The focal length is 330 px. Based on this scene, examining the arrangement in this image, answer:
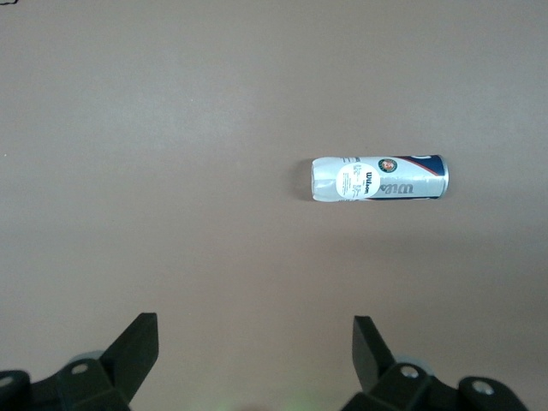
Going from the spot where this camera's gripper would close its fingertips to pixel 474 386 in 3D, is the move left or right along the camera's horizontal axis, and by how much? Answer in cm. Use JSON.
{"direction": "right", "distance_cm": 6.9}

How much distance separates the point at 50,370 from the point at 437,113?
91.5 cm

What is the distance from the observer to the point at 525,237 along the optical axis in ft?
1.988

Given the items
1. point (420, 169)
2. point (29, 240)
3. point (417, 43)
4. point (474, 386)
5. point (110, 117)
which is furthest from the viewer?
point (29, 240)

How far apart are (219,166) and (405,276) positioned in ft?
1.329

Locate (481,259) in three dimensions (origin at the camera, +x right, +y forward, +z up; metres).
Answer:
(0.383, 0.616, -0.095)

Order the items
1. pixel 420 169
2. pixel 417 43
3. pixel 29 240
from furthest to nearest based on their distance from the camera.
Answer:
1. pixel 29 240
2. pixel 417 43
3. pixel 420 169

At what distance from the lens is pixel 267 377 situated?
0.673 m

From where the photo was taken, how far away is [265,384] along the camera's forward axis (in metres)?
0.676

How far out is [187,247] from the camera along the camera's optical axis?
0.633 metres

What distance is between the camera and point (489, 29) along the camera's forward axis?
0.550 metres

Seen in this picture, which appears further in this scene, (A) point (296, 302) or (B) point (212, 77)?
(A) point (296, 302)

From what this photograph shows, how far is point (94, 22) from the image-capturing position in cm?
57.1

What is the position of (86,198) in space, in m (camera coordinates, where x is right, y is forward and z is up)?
(-0.359, 0.624, 0.021)

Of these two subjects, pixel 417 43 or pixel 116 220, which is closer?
pixel 417 43

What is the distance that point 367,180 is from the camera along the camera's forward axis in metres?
0.525

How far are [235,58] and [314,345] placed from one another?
558mm

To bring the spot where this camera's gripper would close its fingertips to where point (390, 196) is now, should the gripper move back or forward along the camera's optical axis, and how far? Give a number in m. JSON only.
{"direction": "forward", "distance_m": 0.375}

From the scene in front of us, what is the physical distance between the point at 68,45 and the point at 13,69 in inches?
4.37

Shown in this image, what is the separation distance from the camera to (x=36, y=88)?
23.37 inches

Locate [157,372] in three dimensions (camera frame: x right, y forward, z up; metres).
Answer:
(-0.247, 0.681, -0.337)

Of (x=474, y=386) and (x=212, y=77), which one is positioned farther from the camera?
(x=212, y=77)

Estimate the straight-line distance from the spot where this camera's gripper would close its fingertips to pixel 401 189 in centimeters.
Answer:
43.1

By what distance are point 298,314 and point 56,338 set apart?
501mm

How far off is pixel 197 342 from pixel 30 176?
45.2cm

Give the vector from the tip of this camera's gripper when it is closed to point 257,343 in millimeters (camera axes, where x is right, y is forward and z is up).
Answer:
(-28, 497, -207)

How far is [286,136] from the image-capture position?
0.592 meters
